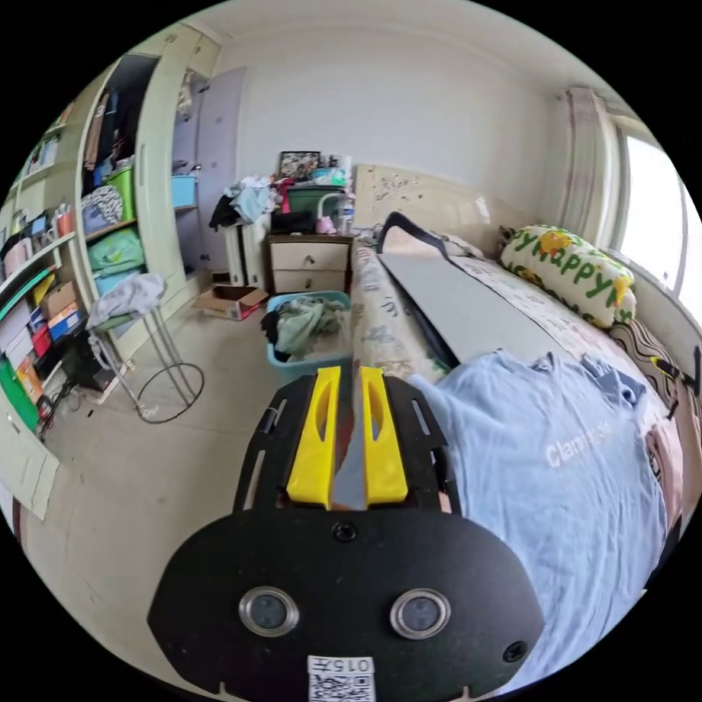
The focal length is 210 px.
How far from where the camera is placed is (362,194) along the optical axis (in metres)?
1.417

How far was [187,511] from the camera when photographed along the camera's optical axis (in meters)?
0.432

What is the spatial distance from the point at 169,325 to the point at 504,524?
194.8 centimetres

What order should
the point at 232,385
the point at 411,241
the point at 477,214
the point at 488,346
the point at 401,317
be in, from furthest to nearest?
1. the point at 477,214
2. the point at 411,241
3. the point at 232,385
4. the point at 401,317
5. the point at 488,346

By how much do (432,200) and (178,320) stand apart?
222.8 centimetres

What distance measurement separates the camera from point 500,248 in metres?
1.450

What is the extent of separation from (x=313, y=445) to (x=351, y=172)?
1.869m

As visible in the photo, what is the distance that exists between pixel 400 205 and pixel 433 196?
29.4 centimetres

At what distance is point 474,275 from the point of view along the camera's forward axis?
962 mm

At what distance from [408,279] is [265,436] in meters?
0.723

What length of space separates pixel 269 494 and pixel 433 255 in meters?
1.372

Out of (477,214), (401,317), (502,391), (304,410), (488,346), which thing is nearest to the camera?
(304,410)

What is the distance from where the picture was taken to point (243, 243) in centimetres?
124.5

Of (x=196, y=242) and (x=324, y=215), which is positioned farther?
(x=196, y=242)

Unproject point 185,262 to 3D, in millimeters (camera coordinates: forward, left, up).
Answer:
(1689, 1681, 920)

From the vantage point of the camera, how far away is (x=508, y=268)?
49.45 inches

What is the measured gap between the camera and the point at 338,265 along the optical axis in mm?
1306

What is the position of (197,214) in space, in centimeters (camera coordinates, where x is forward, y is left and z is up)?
(142.4, 139.3, 126.4)

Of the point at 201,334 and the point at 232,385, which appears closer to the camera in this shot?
the point at 232,385

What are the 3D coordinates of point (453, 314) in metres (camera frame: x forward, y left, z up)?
(0.503, -0.259, 0.094)

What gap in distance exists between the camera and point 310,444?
7.4 cm

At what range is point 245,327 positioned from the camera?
1.249 meters

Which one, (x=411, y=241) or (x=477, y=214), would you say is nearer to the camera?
(x=411, y=241)
